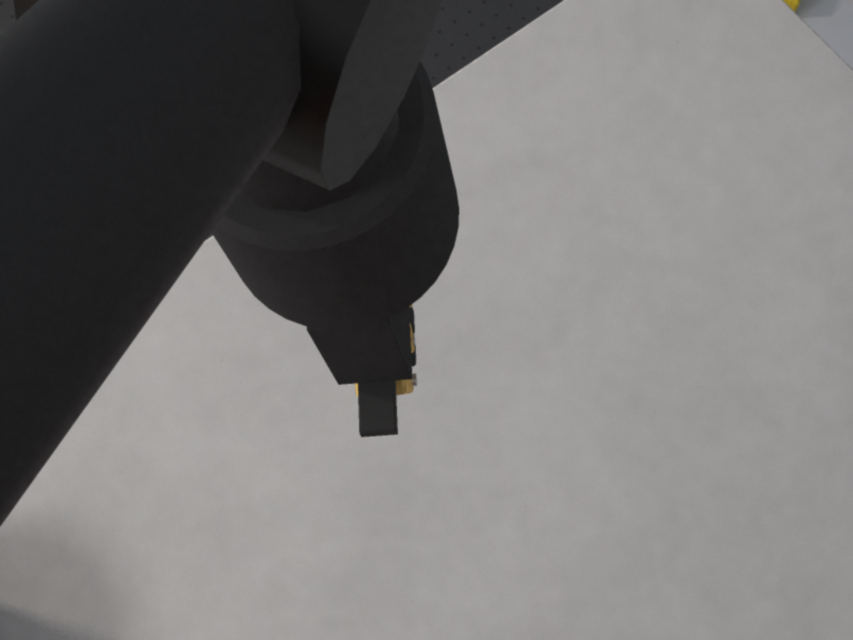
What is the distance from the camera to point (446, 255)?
47.0 centimetres

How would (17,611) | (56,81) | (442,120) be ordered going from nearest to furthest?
(56,81) → (17,611) → (442,120)

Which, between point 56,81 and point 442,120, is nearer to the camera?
point 56,81

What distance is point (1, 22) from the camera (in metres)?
1.881

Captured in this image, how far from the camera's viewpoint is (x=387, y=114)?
14.65 inches

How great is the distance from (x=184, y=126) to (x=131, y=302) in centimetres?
3.6

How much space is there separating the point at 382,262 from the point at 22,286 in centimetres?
20.9

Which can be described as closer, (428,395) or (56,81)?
(56,81)

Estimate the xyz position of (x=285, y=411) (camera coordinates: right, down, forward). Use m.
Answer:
(-0.070, 0.046, 0.796)

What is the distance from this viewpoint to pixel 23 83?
0.257 m

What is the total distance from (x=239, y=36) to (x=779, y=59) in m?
0.642

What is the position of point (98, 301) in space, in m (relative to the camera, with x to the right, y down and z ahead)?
(-0.050, -0.003, 0.243)

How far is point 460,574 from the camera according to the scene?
30.21 inches

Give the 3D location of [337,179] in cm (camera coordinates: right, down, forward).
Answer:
(-2.0, -3.1, 35.2)

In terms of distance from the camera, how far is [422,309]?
0.820m

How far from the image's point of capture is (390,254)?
1.414 ft

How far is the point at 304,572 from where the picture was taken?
0.765m

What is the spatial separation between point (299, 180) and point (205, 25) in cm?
10.4

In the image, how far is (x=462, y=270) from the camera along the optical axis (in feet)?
2.723

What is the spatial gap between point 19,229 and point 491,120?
646 mm

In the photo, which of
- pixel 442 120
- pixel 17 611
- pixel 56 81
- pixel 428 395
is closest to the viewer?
pixel 56 81

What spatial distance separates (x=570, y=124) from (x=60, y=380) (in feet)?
2.152
